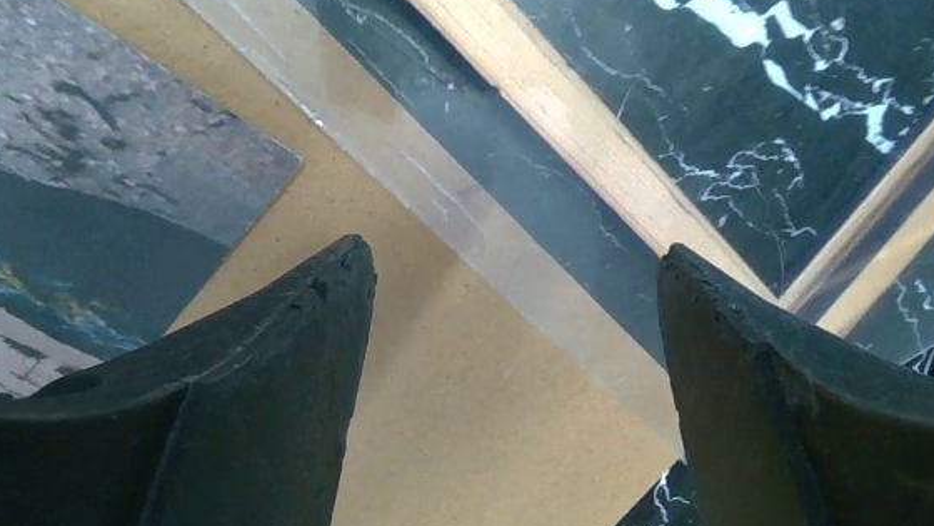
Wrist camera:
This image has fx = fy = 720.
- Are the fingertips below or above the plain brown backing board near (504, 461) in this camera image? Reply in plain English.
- The fingertips appear above the plain brown backing board near (504, 461) in the camera image.
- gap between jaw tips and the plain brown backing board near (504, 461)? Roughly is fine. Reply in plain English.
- The plain brown backing board near (504, 461) sits 0.10 m from the gripper's fingertips.
